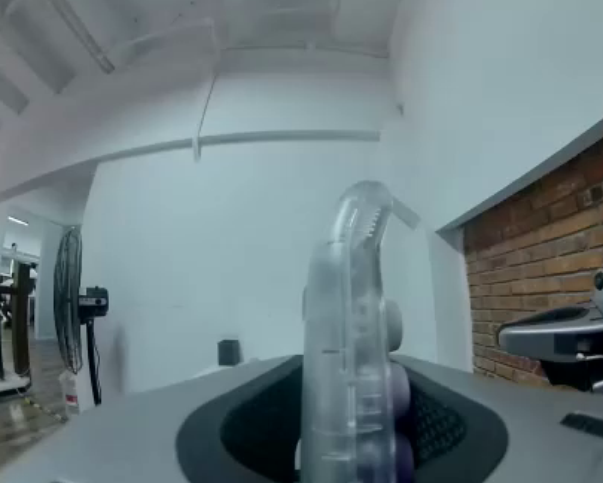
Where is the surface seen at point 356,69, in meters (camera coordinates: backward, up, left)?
(-1.651, 1.511, -0.428)

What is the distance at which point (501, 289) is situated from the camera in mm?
777

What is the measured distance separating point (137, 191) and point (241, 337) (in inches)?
53.22

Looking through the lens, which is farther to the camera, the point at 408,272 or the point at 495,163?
the point at 408,272

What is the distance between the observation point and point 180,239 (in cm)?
144.4

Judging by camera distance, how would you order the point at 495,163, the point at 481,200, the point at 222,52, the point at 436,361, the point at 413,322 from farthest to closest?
the point at 222,52, the point at 413,322, the point at 436,361, the point at 481,200, the point at 495,163

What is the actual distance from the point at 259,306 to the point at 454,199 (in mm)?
1201

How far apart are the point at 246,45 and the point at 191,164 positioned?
4.332 ft

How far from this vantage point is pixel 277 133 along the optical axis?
1534 millimetres

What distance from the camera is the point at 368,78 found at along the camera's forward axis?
161.9 centimetres

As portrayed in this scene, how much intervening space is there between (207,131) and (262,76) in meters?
0.69

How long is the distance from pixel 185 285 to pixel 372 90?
2.00 m

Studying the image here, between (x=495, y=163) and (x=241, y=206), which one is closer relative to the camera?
(x=495, y=163)

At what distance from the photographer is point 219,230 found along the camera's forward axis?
142.9 cm

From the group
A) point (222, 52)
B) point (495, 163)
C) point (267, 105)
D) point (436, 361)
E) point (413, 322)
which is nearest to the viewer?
point (495, 163)

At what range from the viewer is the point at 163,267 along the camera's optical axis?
1.41 meters

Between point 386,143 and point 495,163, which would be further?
point 386,143

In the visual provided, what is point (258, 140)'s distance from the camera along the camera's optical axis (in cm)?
158.2

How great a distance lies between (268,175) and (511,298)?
1.55 m

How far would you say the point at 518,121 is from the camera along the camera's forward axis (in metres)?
0.51

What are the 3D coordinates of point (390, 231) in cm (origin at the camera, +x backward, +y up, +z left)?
(-134.0, 6.4, -56.0)

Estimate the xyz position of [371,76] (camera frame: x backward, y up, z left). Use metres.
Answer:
(-1.624, 1.427, -0.552)

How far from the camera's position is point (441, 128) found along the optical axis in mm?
1003
